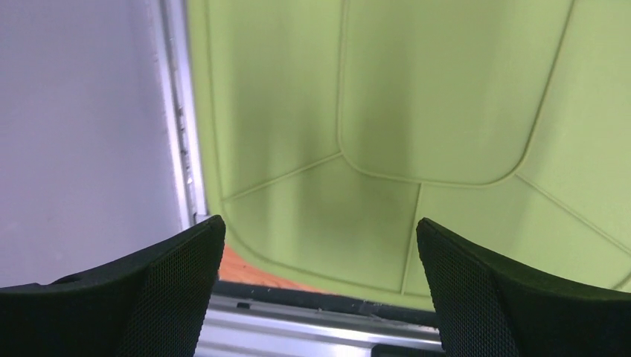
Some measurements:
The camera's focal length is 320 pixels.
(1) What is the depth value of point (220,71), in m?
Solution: Estimated at 0.15m.
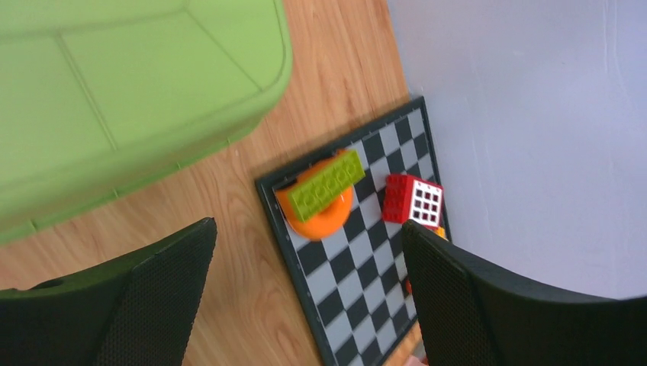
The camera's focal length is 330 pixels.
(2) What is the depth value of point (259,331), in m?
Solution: Estimated at 0.34m.
